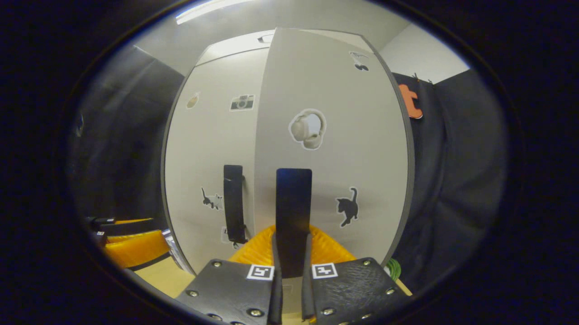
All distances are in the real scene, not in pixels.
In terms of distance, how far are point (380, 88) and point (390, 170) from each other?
0.175m

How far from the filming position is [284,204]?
0.118 m

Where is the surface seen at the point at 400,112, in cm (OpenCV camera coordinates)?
(20.3, -11.2, 19.3)

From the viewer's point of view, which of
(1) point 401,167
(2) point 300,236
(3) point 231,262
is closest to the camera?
(3) point 231,262

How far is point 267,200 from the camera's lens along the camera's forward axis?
206 mm

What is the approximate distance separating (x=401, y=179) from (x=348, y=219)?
0.394ft

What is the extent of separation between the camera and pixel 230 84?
241 millimetres

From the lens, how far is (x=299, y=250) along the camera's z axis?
107 millimetres

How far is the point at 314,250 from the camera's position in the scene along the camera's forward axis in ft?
0.295

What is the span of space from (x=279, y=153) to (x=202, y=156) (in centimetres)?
15.2

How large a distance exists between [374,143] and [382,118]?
5.6 centimetres

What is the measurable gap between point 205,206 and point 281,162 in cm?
18.0

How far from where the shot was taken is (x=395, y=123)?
7.60 inches

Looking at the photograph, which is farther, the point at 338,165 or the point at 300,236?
the point at 338,165

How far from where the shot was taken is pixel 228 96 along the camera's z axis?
239 millimetres

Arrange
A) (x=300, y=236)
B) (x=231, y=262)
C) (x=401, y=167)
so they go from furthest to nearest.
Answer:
(x=401, y=167)
(x=300, y=236)
(x=231, y=262)

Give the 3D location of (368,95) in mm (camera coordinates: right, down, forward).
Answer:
(137, -141, 197)

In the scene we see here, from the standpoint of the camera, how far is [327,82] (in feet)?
0.671

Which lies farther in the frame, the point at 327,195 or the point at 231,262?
the point at 327,195

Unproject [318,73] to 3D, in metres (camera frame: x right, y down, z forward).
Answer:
(0.050, -0.188, 0.207)

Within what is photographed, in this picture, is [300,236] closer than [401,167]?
Yes

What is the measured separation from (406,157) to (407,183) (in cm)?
5.1

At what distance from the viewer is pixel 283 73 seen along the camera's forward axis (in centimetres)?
21.5
